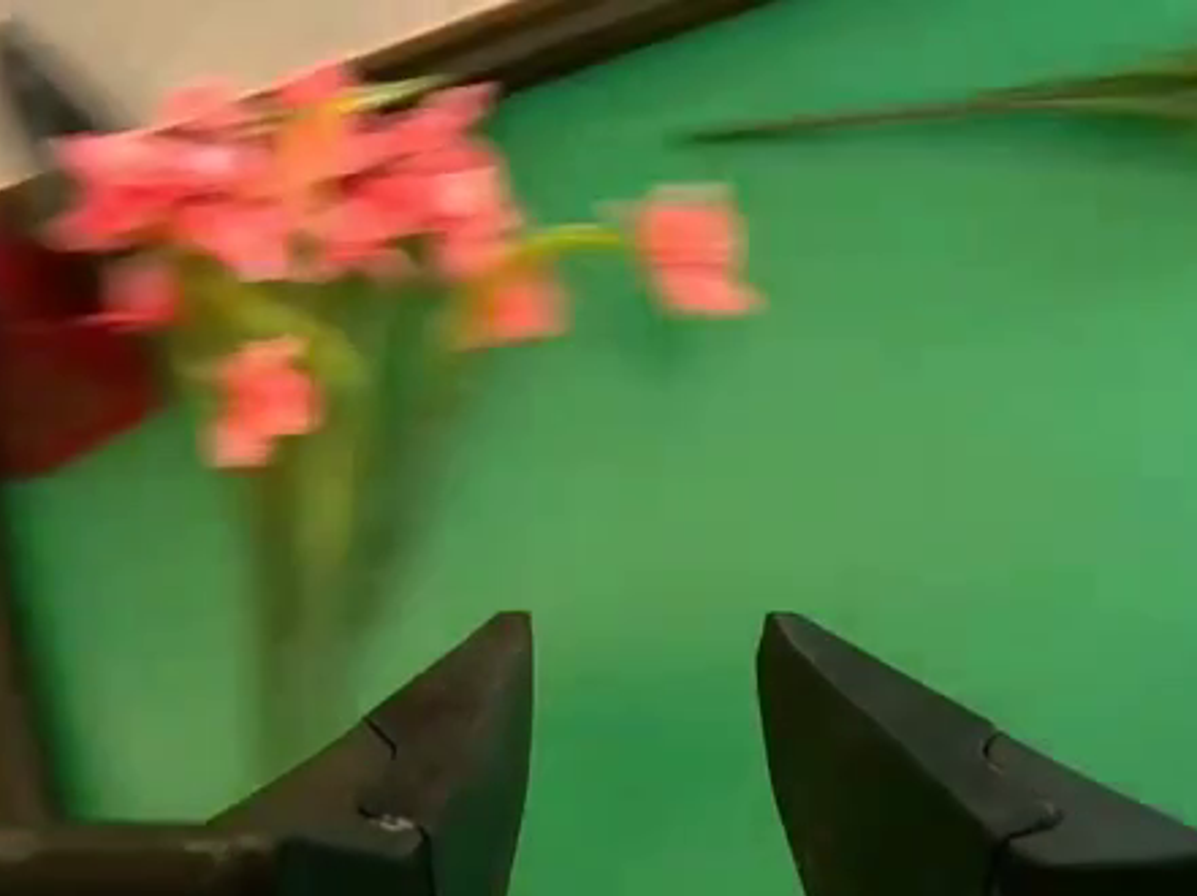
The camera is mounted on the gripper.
Q: Could you tell me whether the pink bloom at pixel (270, 392) would fit into a gap 7 cm wide? Yes or no?
A: yes
Q: What distance separates the pink bloom at pixel (270, 392) from the camera, in cm? No need to be exact.
A: ~25 cm
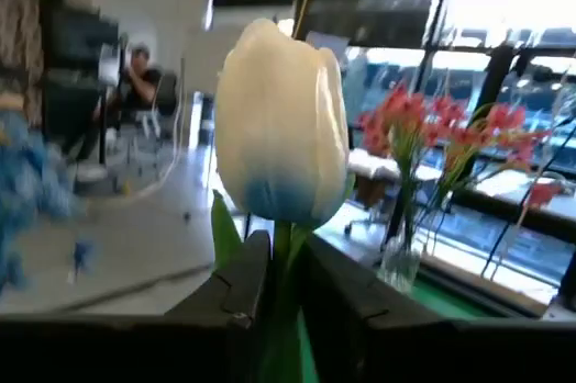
Q: Could you tell me whether the white-budded flower would fit into a gap 2 cm wide? Yes or no?
A: no
Q: What distance separates the white-budded flower from the camera, in cm? No need to be exact.
A: ~9 cm
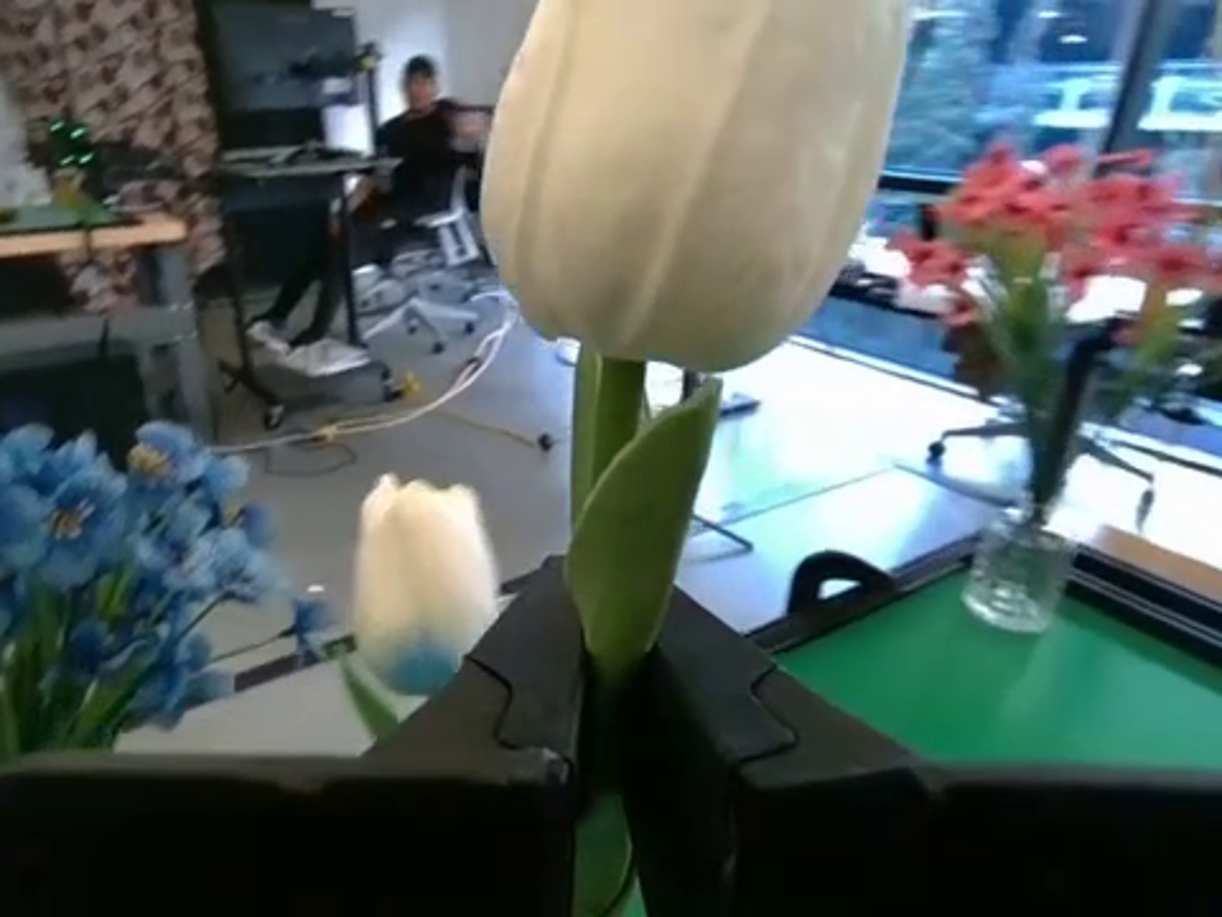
Q: What distance separates the white flower at pixel (693, 115) from the camera, in cm? No need to be exact.
A: ~7 cm
